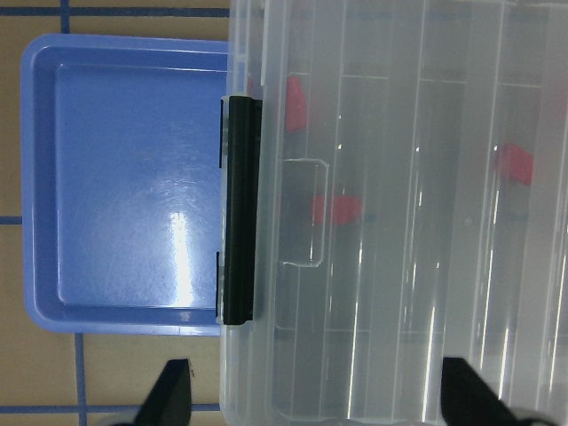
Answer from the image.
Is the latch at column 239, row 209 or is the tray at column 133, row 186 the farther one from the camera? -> the tray
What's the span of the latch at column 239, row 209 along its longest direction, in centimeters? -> 17.7 cm
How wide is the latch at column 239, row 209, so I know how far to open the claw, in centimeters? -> 2.7 cm
